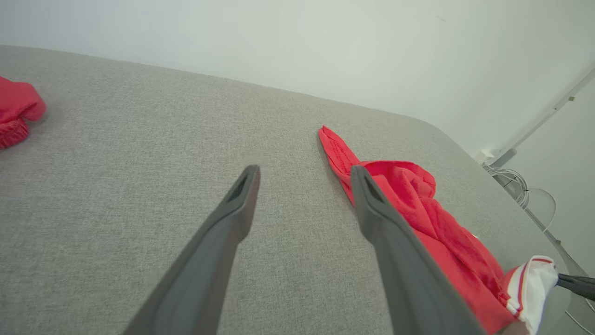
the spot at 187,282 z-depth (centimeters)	5.6
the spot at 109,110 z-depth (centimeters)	24.6
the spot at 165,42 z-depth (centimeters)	45.3
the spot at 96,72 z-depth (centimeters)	29.3
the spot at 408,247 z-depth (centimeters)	6.6
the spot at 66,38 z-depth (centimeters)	40.2
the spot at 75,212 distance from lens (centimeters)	16.5
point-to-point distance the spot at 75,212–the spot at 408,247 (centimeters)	22.7
